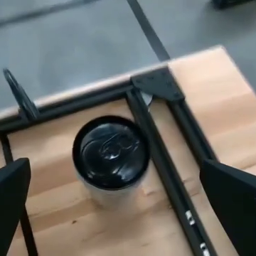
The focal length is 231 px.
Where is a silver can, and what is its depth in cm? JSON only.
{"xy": [111, 153], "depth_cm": 16.3}
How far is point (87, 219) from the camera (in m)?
0.289
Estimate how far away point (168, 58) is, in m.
1.490
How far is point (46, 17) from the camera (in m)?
1.643
